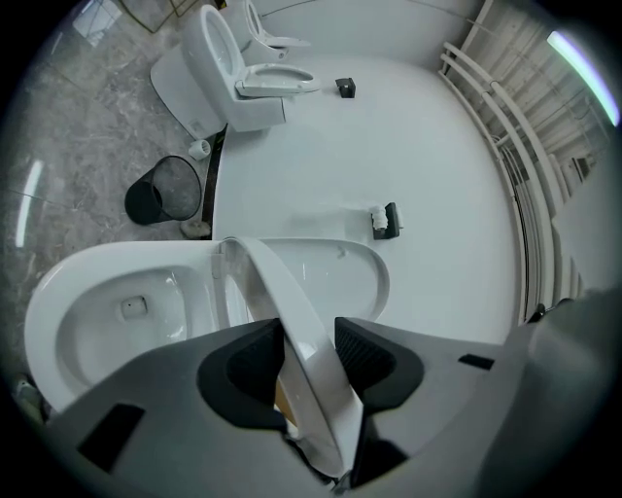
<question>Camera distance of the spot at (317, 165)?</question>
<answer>77.0 centimetres</answer>
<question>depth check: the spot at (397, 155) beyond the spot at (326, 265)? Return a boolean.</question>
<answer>true</answer>
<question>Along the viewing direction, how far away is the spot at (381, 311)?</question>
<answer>48.2 centimetres</answer>
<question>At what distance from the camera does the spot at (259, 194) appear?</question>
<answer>77.9 centimetres</answer>
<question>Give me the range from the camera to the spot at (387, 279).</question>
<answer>49.4 centimetres</answer>
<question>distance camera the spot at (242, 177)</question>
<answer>80.0 centimetres</answer>
